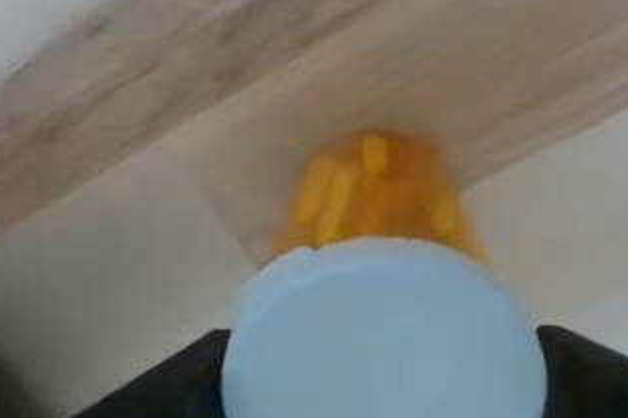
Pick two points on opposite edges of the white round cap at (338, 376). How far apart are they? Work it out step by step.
True size: about 4.4 cm
Opposite edges: (224, 376), (544, 376)
Apparent size = 544 - 224 = 320 px
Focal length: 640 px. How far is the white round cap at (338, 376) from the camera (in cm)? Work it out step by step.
Depth = focal length * true size / apparent size = 640 * 4.4 / 320 = 8.8 cm
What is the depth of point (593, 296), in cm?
15.2
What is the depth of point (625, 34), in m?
0.124
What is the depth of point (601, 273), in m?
0.149
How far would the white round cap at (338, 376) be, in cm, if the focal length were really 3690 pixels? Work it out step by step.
Depth = focal length * true size / apparent size = 3690 * 4.4 / 320 = 50.7 cm
